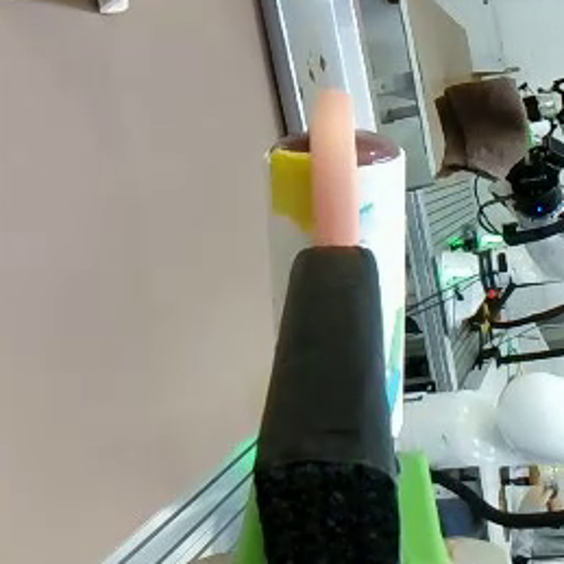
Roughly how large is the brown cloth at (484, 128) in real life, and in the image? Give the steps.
Actual size ≈ 11.6 cm
Opposite edges: (443, 130), (528, 127)
Size in pixels = √((528 − 443)² + (130 − 127)²) = 85 px
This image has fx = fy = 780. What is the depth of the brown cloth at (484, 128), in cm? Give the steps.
Depth = focal length × actual size / size in pixels = 780 × 11.6 / 85 = 106.4 cm
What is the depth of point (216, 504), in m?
0.608
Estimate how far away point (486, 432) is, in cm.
106.0
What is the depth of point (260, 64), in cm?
79.6
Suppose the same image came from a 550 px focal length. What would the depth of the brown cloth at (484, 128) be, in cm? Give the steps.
Depth = focal length × actual size / size in pixels = 550 × 11.6 / 85 = 75.1 cm
